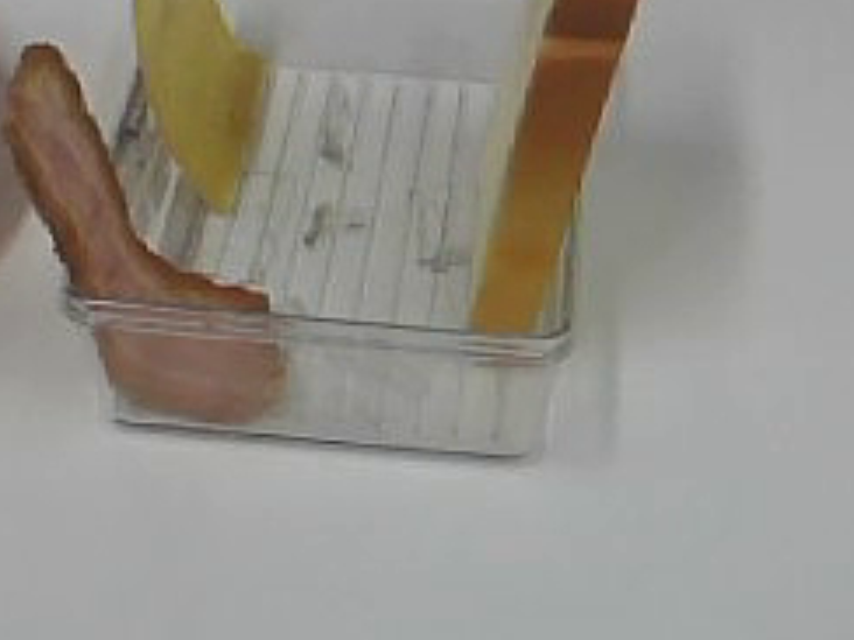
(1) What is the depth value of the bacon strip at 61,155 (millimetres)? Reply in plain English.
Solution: 435 millimeters.
